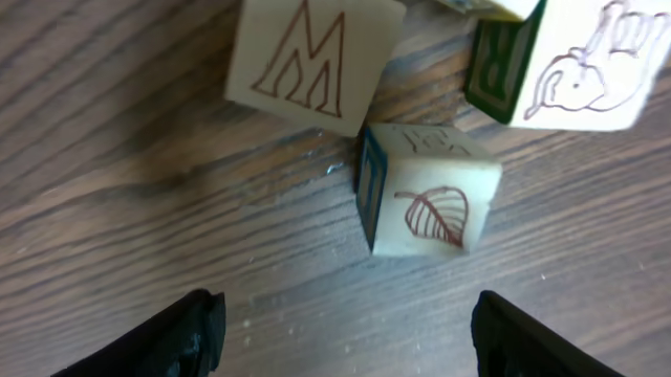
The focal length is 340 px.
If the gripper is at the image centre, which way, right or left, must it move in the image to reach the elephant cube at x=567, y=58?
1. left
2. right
2
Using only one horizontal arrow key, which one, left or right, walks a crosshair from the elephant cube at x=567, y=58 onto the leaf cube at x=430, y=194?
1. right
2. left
2
